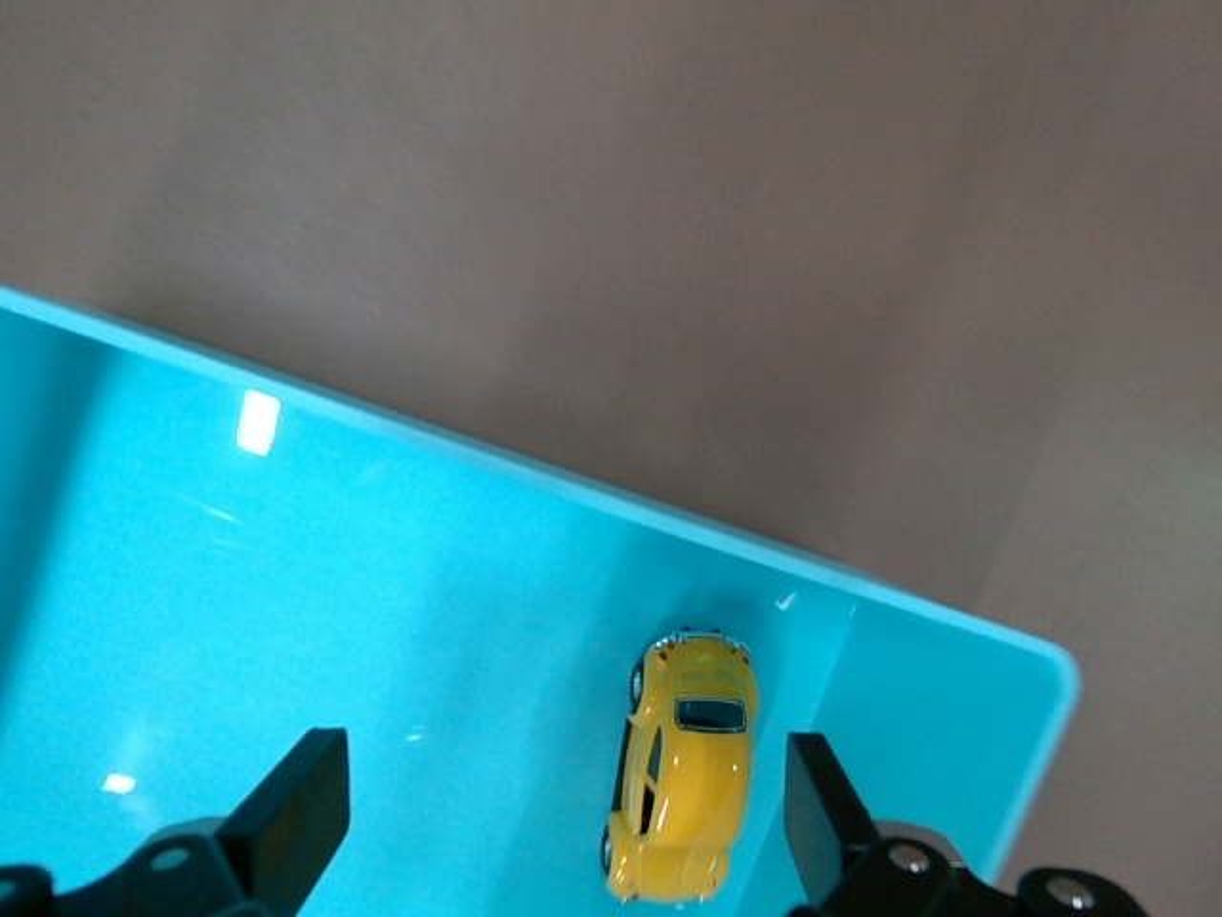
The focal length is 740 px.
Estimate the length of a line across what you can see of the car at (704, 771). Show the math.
Actual span ~ 4.6 cm
Edge pixels: (622, 757), (750, 779)
Apparent span = sqrt((750 - 622)**2 + (779 - 757)**2) = 130 px
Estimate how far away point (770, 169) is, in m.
0.269
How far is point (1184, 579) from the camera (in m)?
0.327
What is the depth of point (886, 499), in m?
0.295
